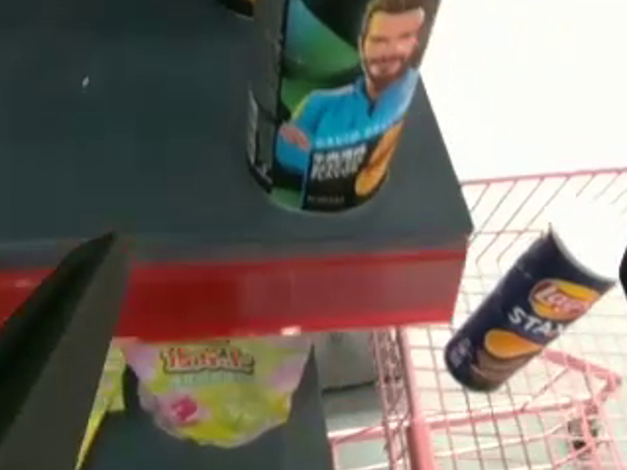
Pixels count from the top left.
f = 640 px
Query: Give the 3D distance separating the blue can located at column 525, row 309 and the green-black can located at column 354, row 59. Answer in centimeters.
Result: Just about 34.4 centimeters.
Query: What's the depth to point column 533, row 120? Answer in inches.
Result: 77.2 inches.
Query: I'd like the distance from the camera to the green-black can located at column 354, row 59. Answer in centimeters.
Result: Depth: 21.3 centimeters.
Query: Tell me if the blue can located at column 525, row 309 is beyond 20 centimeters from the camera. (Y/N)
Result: Y
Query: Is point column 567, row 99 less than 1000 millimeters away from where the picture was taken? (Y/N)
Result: N
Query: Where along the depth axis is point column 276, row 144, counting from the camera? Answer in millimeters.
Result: Roughly 253 millimeters from the viewpoint.
